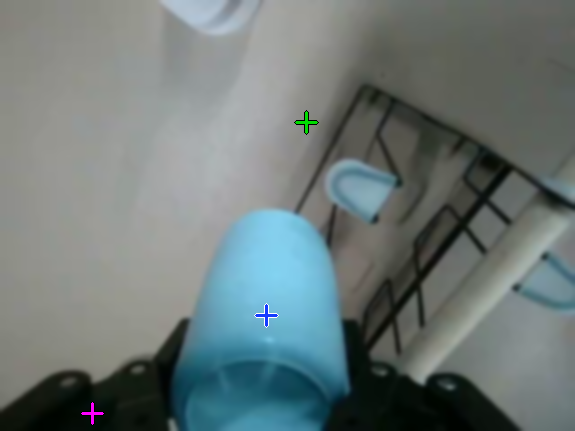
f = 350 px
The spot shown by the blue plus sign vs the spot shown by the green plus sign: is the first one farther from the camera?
Nope.

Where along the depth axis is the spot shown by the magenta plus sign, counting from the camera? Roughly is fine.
0.10 m.

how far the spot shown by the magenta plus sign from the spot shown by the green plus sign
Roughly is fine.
Roughly 0.24 m.

